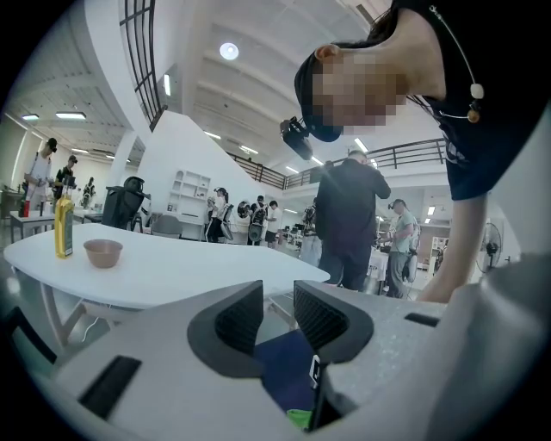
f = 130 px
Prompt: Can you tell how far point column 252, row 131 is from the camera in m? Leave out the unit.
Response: 5.25

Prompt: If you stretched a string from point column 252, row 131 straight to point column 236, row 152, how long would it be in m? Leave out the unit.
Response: 1.24

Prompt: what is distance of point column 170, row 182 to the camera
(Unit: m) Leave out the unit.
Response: 2.54

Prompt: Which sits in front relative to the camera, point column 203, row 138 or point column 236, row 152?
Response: point column 203, row 138

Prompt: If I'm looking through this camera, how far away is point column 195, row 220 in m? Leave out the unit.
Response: 2.97

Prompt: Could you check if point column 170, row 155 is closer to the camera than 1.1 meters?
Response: Nope

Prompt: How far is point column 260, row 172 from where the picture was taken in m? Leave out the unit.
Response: 5.40

